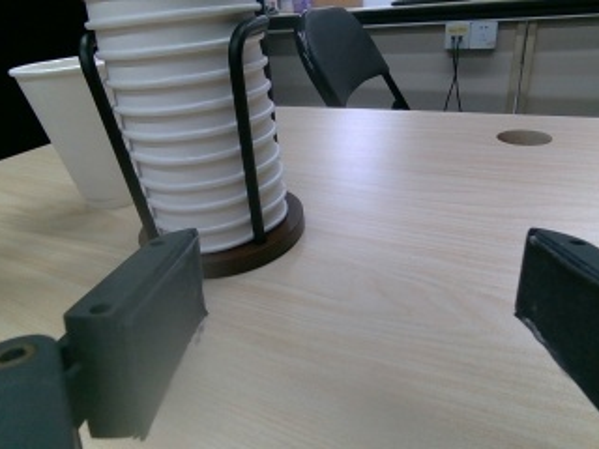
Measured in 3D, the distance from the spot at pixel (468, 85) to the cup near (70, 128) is 1.461 m.
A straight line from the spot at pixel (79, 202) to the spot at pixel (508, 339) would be 0.341 m long.
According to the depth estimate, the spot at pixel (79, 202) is 0.357 m from the camera.
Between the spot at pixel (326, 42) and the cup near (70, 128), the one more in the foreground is the cup near (70, 128).
